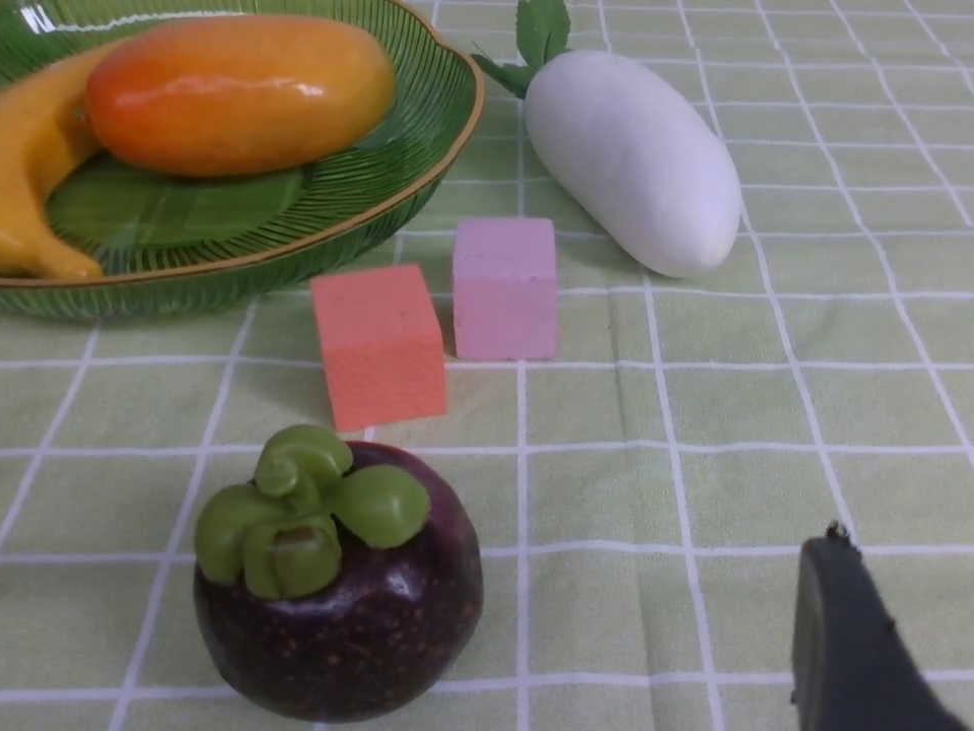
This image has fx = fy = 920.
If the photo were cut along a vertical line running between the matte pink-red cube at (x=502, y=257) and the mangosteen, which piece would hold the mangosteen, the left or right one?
Left
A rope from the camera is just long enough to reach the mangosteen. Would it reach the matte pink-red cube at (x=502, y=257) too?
No
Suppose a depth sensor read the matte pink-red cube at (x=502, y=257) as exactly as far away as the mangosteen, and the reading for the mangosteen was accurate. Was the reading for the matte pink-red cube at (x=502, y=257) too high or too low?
Too low
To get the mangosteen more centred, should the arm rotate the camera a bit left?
Yes
